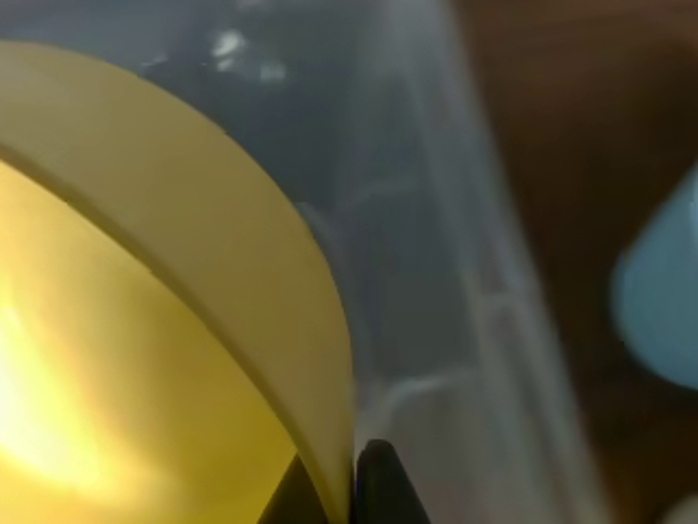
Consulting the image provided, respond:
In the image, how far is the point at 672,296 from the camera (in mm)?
197

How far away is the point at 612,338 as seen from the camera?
0.244 metres

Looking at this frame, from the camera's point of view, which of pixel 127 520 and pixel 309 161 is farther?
pixel 309 161

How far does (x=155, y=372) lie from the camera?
0.128m

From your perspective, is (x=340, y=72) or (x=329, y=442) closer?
(x=329, y=442)

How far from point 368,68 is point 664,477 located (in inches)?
6.99

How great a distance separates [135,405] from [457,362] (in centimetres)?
13.4

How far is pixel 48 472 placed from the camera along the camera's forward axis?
5.43 inches

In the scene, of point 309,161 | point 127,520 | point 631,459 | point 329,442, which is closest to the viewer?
point 329,442

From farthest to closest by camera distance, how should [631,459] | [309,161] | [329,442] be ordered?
[309,161], [631,459], [329,442]

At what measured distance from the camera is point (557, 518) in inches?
8.98

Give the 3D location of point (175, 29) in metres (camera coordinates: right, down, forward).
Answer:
(-0.068, -0.091, 0.272)

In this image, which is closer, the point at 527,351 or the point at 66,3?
the point at 527,351

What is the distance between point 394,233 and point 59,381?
0.470 ft

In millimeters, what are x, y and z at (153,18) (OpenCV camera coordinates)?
(-77, -96, 274)

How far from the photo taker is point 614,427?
236 millimetres

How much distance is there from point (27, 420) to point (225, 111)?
155mm

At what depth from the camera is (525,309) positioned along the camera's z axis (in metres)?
0.247

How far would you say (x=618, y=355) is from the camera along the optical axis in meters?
0.243

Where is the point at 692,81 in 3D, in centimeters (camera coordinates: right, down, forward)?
(13.4, -7.0, 27.3)

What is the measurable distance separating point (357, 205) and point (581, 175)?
0.275 feet

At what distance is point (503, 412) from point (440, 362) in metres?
0.026

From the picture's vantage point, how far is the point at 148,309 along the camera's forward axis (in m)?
0.123
